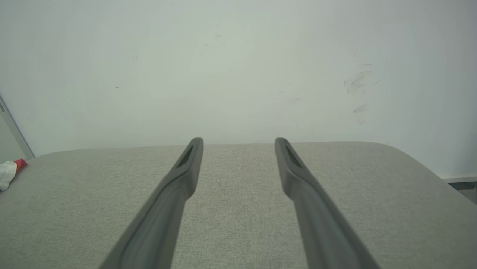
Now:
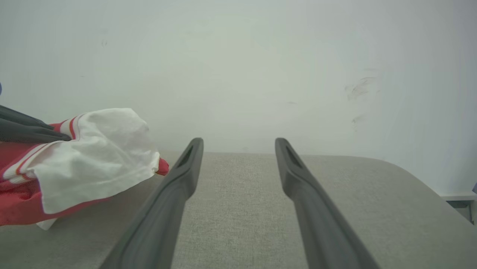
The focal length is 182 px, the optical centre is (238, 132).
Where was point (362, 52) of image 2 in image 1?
[357, 50]
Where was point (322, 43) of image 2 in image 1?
[321, 44]
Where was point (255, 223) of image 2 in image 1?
[270, 187]
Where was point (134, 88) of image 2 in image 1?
[161, 94]
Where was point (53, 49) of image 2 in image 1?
[91, 64]
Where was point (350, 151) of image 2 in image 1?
[354, 139]
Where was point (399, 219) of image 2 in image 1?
[385, 183]
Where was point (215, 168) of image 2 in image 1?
[235, 154]
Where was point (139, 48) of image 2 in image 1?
[164, 60]
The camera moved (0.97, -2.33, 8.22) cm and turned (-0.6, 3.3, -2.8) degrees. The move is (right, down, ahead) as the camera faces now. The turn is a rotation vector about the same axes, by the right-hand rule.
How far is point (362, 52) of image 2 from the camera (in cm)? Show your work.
Match in image 1: (357, 50)
Lens distortion: small
Corrected for the turn = (357, 50) rotated by (0.6, -3.3, 2.8) degrees = (347, 56)
Parallax in x = 347 − 362 = -15 px
Pixels from centre = 347 − 238 = 109 px
Depth = (focal length × move right − pixels from centre × move ahead) ÷ parallax = (182 × 0.97 − 109 × 8.22) ÷ (-15) = (176.54 − 895.98) ÷ (-15) = -719.44 ÷ (-15) = 48.0 cm
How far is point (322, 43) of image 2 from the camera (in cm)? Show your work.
Match in image 1: (321, 44)
Lens distortion: small
Corrected for the turn = (321, 44) rotated by (0.6, -3.3, 2.8) degrees = (313, 48)
Parallax in x = 313 − 322 = -9 px, too small to triangulate
Depth by eye ≈ 47.2 cm
